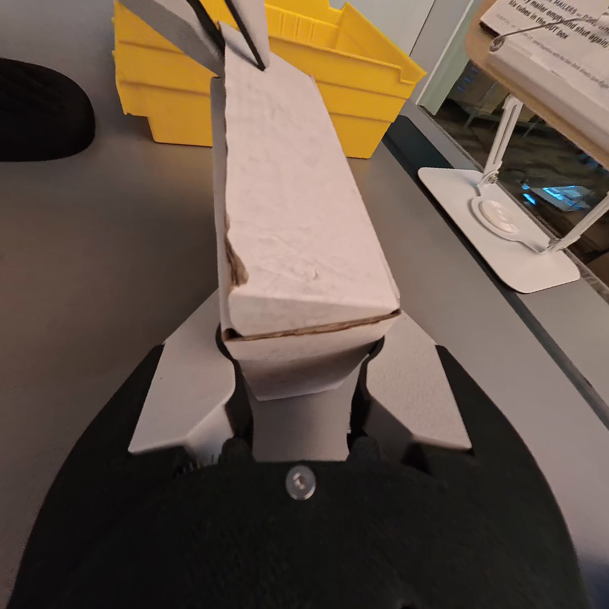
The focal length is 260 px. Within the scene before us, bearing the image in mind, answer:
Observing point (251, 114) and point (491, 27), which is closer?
point (251, 114)

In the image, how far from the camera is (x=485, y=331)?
0.244 m

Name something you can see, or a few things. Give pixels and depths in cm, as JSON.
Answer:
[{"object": "yellow bin", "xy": [345, 82], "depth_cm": 25.6}, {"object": "white mailer box", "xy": [290, 198], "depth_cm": 7.6}, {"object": "white stand", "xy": [494, 231], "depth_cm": 33.5}, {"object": "table", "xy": [98, 231], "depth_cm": 18.9}]

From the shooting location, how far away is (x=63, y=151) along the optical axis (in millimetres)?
212

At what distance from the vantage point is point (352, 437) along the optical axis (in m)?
0.160

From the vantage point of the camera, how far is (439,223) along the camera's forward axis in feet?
1.055

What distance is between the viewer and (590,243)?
6.519 ft

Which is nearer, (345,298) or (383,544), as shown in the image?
(383,544)

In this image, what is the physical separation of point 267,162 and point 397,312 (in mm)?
62

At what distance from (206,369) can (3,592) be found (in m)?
0.126

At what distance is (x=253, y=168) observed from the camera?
7.7 cm

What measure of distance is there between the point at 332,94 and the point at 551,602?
1.126 ft

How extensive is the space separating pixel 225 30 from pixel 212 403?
0.440 feet

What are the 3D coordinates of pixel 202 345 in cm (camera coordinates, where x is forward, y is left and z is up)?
(9.0, 3.6, -1.4)

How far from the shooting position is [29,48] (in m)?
0.279

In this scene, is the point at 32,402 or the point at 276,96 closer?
the point at 276,96

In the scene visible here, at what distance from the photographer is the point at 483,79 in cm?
264.2

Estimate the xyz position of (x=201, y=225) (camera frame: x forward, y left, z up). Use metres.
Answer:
(0.219, 0.088, 0.068)
